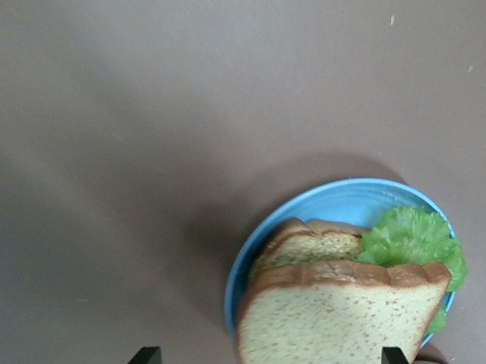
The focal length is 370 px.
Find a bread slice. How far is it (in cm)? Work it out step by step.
Position in the image: (319, 320)
Endpoints: (237, 320), (430, 320)
Apparent size = 430 - 237 = 193 px
True size: about 13.3 cm
Distance from the camera = focal length * true size / apparent size = 370 * 13.3 / 193 = 25.5 cm
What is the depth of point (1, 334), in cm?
25.6
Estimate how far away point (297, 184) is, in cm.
26.6
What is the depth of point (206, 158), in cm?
24.6
